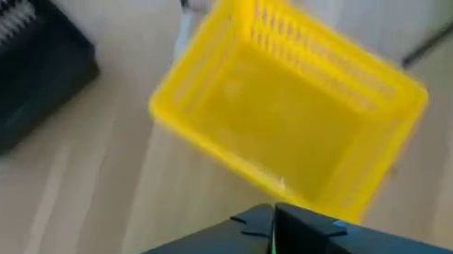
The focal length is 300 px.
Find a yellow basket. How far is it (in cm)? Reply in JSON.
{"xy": [283, 100], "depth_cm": 31.7}
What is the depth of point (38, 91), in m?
0.290
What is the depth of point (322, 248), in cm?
6.1
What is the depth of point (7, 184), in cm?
29.1
